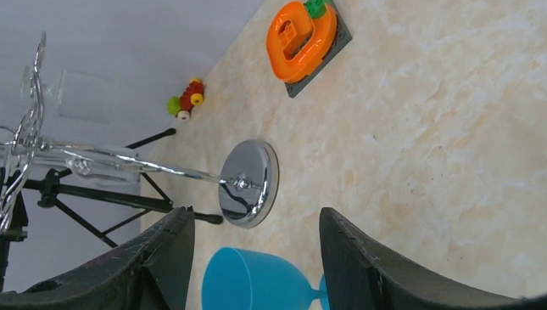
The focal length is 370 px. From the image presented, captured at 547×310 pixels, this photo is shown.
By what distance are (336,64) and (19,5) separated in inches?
22.12

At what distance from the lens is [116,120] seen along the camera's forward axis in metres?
0.915

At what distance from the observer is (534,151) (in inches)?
12.18

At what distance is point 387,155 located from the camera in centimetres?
42.1

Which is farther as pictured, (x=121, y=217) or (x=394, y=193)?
(x=121, y=217)

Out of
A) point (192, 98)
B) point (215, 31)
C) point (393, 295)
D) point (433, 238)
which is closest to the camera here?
point (393, 295)

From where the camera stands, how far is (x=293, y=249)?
50.7cm

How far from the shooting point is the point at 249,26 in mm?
734

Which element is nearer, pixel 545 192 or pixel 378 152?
pixel 545 192

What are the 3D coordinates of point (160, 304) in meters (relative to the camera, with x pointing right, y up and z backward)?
(-0.031, -0.041, -0.098)

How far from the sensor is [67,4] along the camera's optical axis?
64.9 centimetres

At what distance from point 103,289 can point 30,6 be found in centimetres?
75.2

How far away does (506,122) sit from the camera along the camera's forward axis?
1.086ft

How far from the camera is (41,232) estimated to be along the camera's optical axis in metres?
0.866

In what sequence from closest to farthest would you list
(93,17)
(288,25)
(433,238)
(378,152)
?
(433,238)
(378,152)
(288,25)
(93,17)

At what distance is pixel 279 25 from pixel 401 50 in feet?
0.763

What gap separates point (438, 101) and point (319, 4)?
0.239 meters

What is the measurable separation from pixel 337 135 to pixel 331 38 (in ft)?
0.453

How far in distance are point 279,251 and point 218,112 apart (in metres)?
0.351

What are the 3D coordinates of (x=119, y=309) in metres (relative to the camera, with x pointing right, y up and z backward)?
(-0.030, -0.030, -0.070)

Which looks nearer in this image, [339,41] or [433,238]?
[433,238]

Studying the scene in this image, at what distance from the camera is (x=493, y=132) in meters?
0.338

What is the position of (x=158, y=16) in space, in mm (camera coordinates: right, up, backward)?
(-222, 266, -703)
